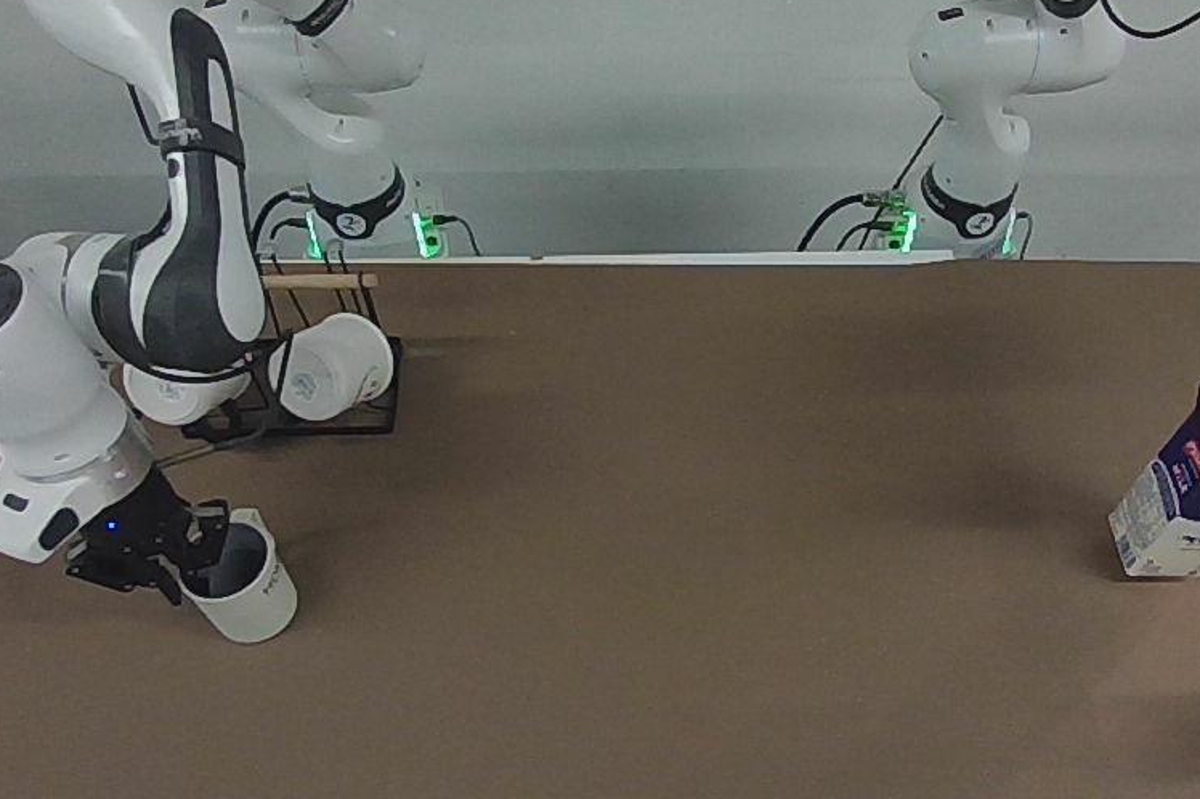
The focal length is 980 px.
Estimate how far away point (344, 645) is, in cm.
93.6
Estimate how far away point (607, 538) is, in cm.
101.4
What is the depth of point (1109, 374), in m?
1.147
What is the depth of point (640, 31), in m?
1.659
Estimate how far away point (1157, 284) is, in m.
1.242
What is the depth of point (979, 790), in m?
0.868
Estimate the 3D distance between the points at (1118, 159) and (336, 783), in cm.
179.1
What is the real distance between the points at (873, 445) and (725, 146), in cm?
96.2
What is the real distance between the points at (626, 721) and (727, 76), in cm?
124.4
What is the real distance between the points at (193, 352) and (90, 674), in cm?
40.6
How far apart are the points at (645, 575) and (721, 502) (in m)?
0.118
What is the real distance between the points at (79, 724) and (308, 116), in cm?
70.7
